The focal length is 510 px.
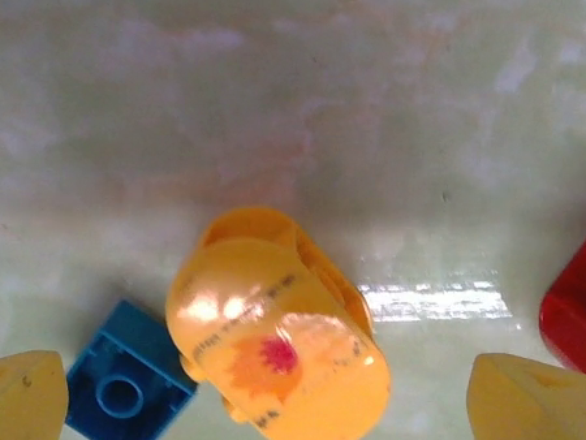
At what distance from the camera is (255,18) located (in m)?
0.135

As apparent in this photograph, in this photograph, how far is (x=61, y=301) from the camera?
0.157 metres

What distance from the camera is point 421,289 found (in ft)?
0.515

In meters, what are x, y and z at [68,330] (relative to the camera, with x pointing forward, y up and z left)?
(0.160, -0.035, 0.071)

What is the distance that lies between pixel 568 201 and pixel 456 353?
2.20 inches

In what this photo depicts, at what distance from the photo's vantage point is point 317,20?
136 mm

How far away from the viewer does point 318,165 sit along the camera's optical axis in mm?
146

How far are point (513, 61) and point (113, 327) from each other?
0.131 m

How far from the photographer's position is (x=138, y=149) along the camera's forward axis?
0.145m

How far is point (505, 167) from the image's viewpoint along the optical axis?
14.7 cm

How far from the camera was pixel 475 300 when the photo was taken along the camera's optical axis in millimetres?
158

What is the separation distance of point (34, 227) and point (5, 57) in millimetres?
50

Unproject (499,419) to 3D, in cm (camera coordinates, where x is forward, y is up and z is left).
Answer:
(8.7, -3.2, -3.3)

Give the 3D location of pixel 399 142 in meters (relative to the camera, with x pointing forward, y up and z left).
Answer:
(0.145, 0.022, -0.030)

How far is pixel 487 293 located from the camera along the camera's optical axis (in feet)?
0.517

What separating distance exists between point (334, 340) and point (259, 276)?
0.079ft

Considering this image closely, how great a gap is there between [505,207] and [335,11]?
74 millimetres

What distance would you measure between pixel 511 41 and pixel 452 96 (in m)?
0.021
